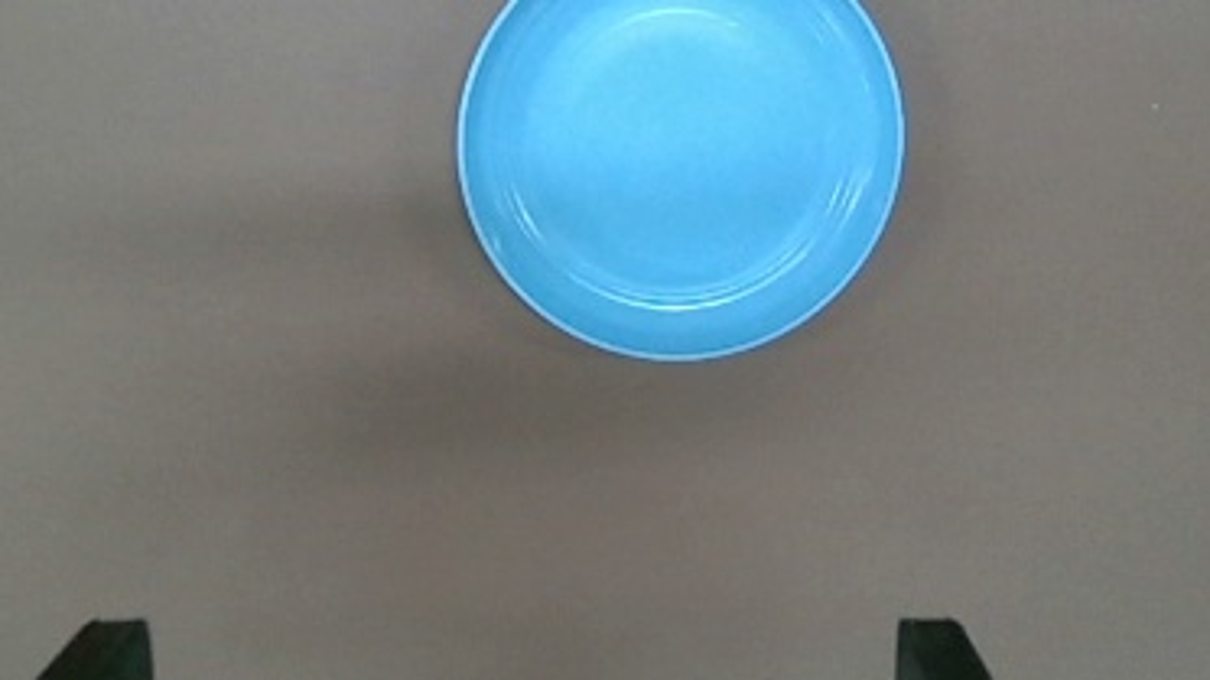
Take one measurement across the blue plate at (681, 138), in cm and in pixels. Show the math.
Real size ≈ 19.8 cm
Opposite edges: (457, 139), (905, 139)
Apparent size = 905 - 457 = 448 px
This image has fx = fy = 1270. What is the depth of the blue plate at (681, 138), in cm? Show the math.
Depth = focal length * real size / apparent size = 1270 * 19.8 / 448 = 56.1 cm
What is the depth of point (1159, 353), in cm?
61.4
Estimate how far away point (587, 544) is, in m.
0.615
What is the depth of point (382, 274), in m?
0.584
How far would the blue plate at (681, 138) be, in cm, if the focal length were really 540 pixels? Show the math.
Depth = focal length * real size / apparent size = 540 * 19.8 / 448 = 23.9 cm
